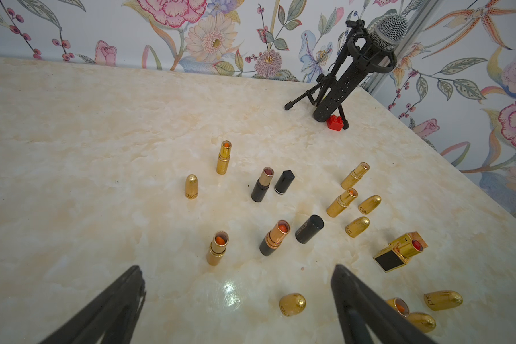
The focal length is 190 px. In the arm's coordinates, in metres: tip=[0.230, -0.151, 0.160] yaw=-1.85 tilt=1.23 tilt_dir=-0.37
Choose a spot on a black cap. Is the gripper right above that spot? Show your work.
Black cap: pixel (287, 177)
Going straight down, the gripper lands at: (206, 320)
Gap right in the picture ≈ 0.106 m
Gap up in the picture ≈ 0.170 m
Picture right, in the arm's axes = (cos(yaw), sin(yaw)) = (cos(-1.85), sin(-1.85)) = (-0.276, -0.961)
Picture up, in the arm's axes = (-sin(yaw), cos(yaw)) = (0.961, -0.276)
Move = gap right · picture right + gap up · picture up = 0.106 · (-0.276, -0.961) + 0.170 · (0.961, -0.276) = (0.134, -0.149) m
Target = tip + move = (0.230, -0.151) + (0.134, -0.149) = (0.364, -0.300) m
Length of the move = √(0.134² + (-0.149)²) = 0.200 m
Lined up (within 0.02 m)? 0.200 ≥ 0.02, so no
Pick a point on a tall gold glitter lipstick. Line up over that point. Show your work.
Tall gold glitter lipstick: pixel (226, 145)
Going straight down, the gripper lands at: (206, 320)
Gap right in the picture ≈ 0.004 m
Gap up in the picture ≈ 0.199 m
Picture right, in the arm's axes = (cos(yaw), sin(yaw)) = (cos(-1.85), sin(-1.85)) = (-0.276, -0.961)
Picture up, in the arm's axes = (-sin(yaw), cos(yaw)) = (0.961, -0.276)
Move = gap right · picture right + gap up · picture up = 0.004 · (-0.276, -0.961) + 0.199 · (0.961, -0.276) = (0.190, -0.059) m
Target = tip + move = (0.230, -0.151) + (0.190, -0.059) = (0.420, -0.210) m
Length of the move = √(0.190² + (-0.059)²) = 0.199 m
Already lined up (within 0.02 m)? 0.199 ≥ 0.02, so no
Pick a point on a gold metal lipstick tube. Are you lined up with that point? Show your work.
Gold metal lipstick tube: pixel (342, 201)
Going straight down, the gripper lands at: (206, 320)
Gap right in the picture ≈ 0.193 m
Gap up in the picture ≈ 0.140 m
Picture right, in the arm's axes = (cos(yaw), sin(yaw)) = (cos(-1.85), sin(-1.85)) = (-0.276, -0.961)
Picture up, in the arm's axes = (-sin(yaw), cos(yaw)) = (0.961, -0.276)
Move = gap right · picture right + gap up · picture up = 0.193 · (-0.276, -0.961) + 0.140 · (0.961, -0.276) = (0.081, -0.224) m
Target = tip + move = (0.230, -0.151) + (0.081, -0.224) = (0.311, -0.375) m
Length of the move = √(0.081² + (-0.224)²) = 0.238 m
Lined up (within 0.02 m)? 0.238 ≥ 0.02, so no
